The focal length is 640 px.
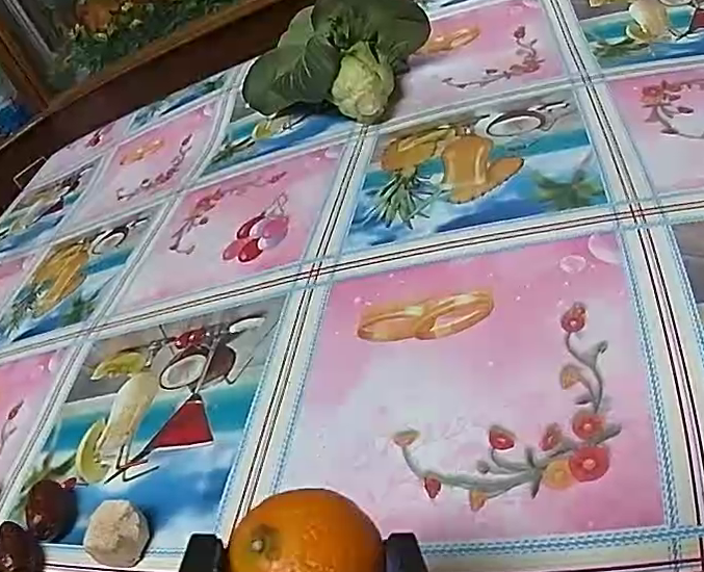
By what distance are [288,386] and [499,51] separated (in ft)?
1.015

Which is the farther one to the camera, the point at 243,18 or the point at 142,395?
the point at 243,18

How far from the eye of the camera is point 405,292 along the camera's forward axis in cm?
26.2

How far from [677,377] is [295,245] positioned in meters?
0.200

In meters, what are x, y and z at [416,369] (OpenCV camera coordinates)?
(0.023, 0.029, 0.226)

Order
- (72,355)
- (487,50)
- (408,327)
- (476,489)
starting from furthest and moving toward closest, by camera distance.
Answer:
(487,50) > (72,355) > (408,327) > (476,489)

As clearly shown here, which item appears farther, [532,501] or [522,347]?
[522,347]

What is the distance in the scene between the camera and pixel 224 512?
0.208 m

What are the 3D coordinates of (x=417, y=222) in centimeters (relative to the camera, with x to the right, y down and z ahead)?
(3.1, -3.0, 29.9)

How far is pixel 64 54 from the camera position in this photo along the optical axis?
4.675 ft

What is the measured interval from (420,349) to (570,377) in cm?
5.8

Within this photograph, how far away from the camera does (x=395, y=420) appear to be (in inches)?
8.32

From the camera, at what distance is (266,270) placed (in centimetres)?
31.7

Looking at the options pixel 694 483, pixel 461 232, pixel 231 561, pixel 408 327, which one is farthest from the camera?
pixel 461 232

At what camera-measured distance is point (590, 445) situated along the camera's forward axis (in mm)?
175

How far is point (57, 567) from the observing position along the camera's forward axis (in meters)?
0.214

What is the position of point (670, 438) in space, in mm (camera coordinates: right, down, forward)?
(93, 40, 165)

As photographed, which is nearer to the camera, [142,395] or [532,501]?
[532,501]

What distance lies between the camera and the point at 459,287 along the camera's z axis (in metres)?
0.252

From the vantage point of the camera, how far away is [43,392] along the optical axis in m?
0.321

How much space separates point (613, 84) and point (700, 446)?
0.249 m

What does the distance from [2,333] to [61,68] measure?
127.0 cm

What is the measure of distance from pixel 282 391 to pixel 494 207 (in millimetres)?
127
